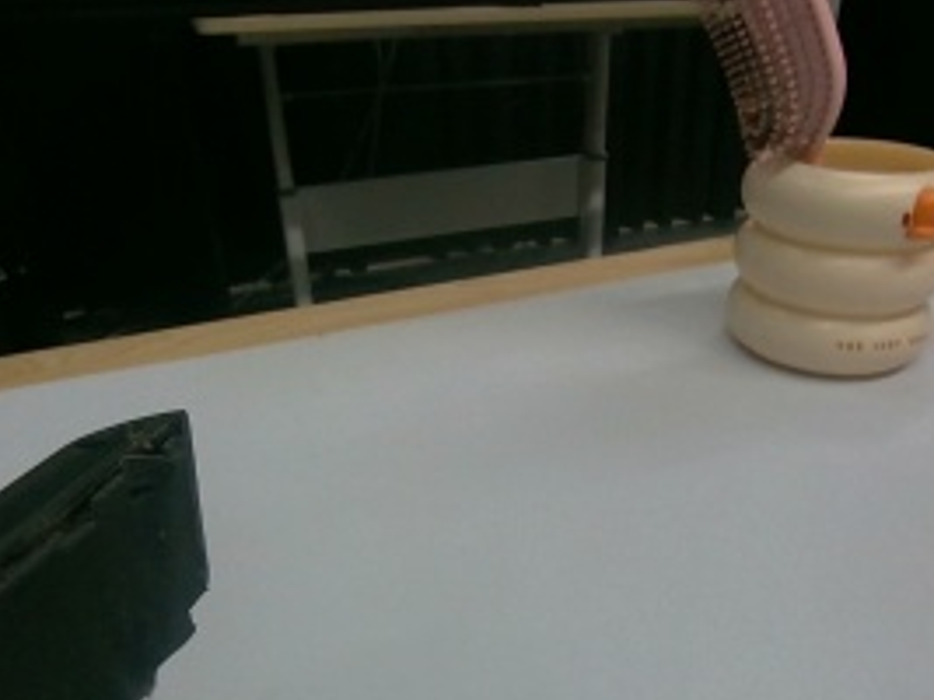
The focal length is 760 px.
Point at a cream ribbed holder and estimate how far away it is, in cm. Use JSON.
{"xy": [851, 260], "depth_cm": 34.6}
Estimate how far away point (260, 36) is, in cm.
120.4
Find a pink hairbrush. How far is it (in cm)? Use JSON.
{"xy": [781, 61], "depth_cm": 33.3}
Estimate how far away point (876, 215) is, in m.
0.331
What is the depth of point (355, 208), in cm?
174.4
